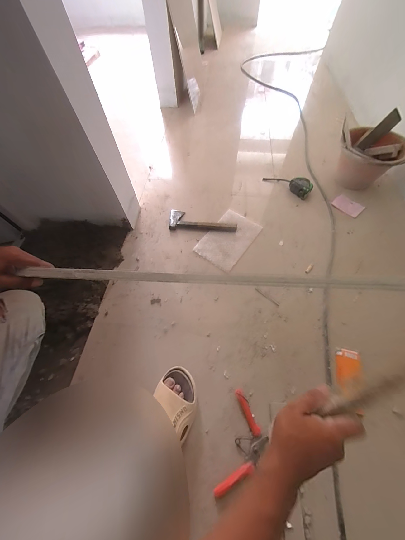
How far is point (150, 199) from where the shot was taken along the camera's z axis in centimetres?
86.0

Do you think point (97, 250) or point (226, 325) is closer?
point (226, 325)

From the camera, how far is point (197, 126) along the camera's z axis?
116.8 centimetres

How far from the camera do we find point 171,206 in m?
0.845

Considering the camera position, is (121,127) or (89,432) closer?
(89,432)

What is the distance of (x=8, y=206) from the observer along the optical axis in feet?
2.227

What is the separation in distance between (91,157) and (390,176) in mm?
1227

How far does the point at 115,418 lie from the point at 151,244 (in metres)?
0.518

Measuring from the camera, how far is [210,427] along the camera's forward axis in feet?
1.689

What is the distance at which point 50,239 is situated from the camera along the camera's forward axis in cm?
75.6

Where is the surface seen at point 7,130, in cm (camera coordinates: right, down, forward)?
(-53.4, -38.6, 50.7)

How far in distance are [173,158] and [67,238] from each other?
2.011 feet

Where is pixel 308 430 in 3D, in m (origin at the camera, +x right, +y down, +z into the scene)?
(0.140, 0.210, 0.288)

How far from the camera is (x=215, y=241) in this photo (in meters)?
0.748

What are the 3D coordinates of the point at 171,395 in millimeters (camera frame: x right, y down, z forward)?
(-76, 296, 508)

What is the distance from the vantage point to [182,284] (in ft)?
2.187

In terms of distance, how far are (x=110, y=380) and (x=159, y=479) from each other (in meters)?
0.241

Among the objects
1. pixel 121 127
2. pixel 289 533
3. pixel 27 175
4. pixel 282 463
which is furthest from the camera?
pixel 121 127

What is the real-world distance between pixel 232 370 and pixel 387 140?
1.057 m

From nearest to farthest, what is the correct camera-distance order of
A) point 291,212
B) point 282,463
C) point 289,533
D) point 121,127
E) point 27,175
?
point 282,463, point 289,533, point 27,175, point 291,212, point 121,127

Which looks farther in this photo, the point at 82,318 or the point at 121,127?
the point at 121,127

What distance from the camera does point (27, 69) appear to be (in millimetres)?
393

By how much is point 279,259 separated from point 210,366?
41.8 centimetres
